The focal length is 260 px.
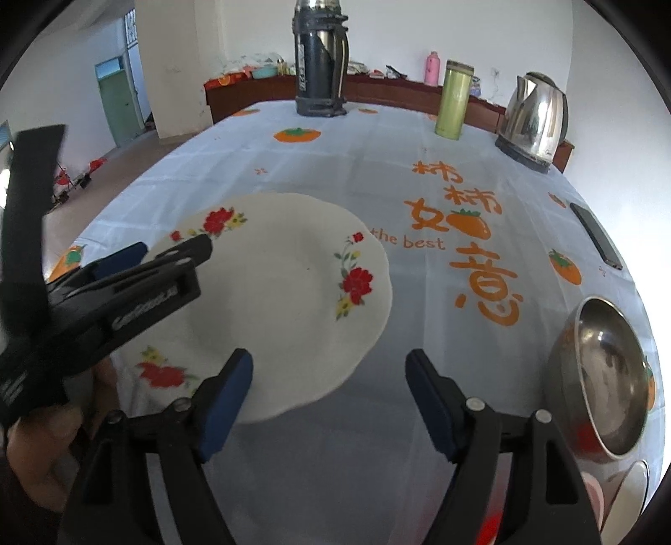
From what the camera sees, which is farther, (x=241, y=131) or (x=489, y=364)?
(x=241, y=131)

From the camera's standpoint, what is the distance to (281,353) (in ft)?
0.485

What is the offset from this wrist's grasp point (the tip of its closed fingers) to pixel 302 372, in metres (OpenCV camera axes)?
(-0.013, 0.004, -0.013)

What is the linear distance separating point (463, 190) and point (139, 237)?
0.417m

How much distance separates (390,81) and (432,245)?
84.59 inches

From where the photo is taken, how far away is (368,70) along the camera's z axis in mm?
1706

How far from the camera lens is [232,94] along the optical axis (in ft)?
6.097

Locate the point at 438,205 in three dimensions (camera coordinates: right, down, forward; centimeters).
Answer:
(12.7, -9.4, 26.6)

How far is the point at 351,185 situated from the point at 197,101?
3.401 m

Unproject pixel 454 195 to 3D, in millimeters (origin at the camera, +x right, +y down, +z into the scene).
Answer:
(160, -116, 283)

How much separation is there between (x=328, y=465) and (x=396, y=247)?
180mm

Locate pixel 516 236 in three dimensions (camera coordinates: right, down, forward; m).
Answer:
(0.222, -0.059, 0.239)

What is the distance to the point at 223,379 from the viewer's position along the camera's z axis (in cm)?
8.6

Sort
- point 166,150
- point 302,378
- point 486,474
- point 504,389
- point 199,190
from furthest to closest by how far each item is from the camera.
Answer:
point 166,150 > point 199,190 > point 504,389 > point 302,378 > point 486,474

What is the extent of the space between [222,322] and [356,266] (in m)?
0.097

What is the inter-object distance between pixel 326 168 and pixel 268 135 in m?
0.200

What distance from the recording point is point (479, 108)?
1447 mm

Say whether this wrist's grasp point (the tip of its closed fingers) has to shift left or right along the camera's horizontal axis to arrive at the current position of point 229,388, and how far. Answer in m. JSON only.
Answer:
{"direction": "left", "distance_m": 0.038}

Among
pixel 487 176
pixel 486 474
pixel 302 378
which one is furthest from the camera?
pixel 487 176

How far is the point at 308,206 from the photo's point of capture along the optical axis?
0.632 feet

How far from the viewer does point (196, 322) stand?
0.523ft

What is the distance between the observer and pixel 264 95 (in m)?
1.842

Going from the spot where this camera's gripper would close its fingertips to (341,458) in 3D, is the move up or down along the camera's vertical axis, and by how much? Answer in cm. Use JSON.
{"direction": "down", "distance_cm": 5.9}

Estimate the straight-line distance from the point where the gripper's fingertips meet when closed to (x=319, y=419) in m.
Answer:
0.040

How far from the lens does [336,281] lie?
16.4 cm

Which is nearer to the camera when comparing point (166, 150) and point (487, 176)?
point (487, 176)
